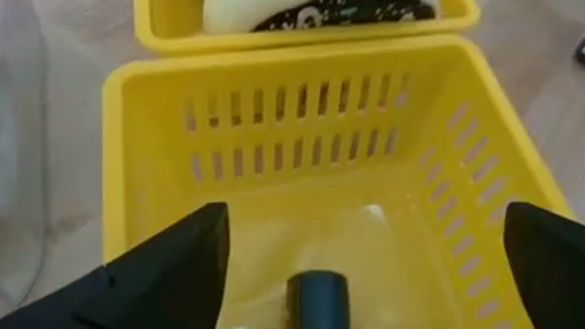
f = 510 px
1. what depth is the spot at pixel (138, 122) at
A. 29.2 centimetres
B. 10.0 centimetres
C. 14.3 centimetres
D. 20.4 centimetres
C. 14.3 centimetres
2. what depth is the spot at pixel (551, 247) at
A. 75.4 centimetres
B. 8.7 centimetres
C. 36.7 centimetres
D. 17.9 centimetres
B. 8.7 centimetres
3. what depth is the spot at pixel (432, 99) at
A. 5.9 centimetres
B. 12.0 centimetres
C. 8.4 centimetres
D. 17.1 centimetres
D. 17.1 centimetres
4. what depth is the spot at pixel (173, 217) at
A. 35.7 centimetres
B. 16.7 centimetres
B. 16.7 centimetres
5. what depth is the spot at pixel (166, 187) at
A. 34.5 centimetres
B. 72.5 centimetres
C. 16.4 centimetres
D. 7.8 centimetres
C. 16.4 centimetres
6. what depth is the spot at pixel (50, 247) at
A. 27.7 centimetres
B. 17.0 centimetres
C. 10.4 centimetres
B. 17.0 centimetres
